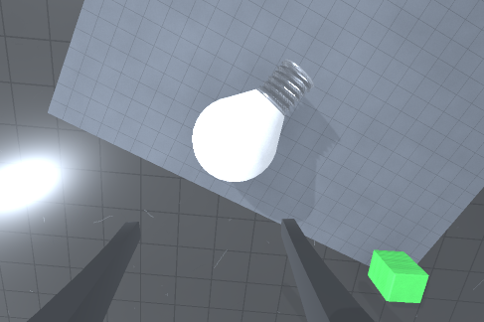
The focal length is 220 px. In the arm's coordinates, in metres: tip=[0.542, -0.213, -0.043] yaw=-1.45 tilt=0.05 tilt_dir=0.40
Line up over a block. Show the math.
Block: pixel (398, 276)
Spot straight below the gripper: (216, 177)
Error right in the image ≈ 0.139 m
Error up in the image ≈ -0.091 m
Image right, in the arm's axes = (cos(yaw), sin(yaw)) = (cos(-1.45), sin(-1.45)) = (0.121, -0.993)
Image up, in the arm's axes = (-sin(yaw), cos(yaw)) = (0.993, 0.121)
Move = error right × image right + error up × image up = 0.139 × (0.121, -0.993) + (-0.091) × (0.993, 0.121) = (-0.074, -0.149) m
Goal = tip + move = (0.542, -0.213) + (-0.074, -0.149) = (0.468, -0.362) m
Distance to move = √((-0.074)² + (-0.149)²) = 0.166 m
Lined up before the move (within 0.02 m)? 0.166 ≥ 0.02, so no
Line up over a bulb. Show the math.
Bulb: pixel (247, 125)
Spot straight below the gripper: (216, 177)
Error right in the image ≈ 0.019 m
Error up in the image ≈ 0.036 m
Image right, in the arm's axes = (cos(yaw), sin(yaw)) = (cos(-1.45), sin(-1.45)) = (0.121, -0.993)
Image up, in the arm's axes = (-sin(yaw), cos(yaw)) = (0.993, 0.121)
Move = error right × image right + error up × image up = 0.019 × (0.121, -0.993) + 0.036 × (0.993, 0.121) = (0.038, -0.015) m
Goal = tip + move = (0.542, -0.213) + (0.038, -0.015) = (0.580, -0.228) m
Distance to move = √(0.038² + (-0.015)²) = 0.041 m
Lined up before the move (within 0.02 m)? 0.041 ≥ 0.02, so no
